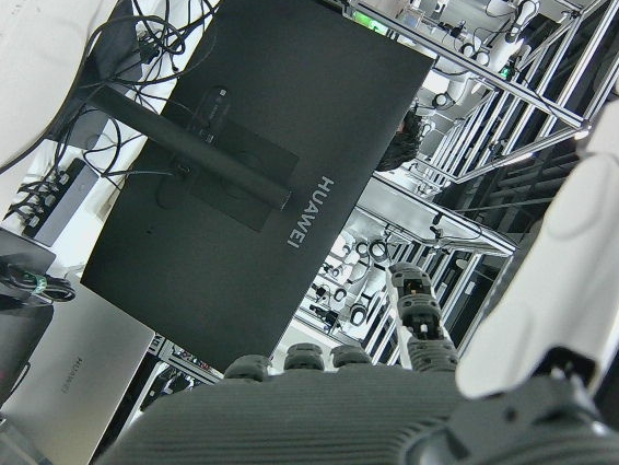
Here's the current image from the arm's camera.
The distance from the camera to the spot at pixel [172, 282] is 73.8 cm.
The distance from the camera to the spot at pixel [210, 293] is 72.5 cm.
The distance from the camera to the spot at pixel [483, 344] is 8.1 cm.
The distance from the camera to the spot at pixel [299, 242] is 70.3 cm.
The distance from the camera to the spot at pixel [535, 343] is 7.4 cm.
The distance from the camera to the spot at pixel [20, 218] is 73.2 cm.
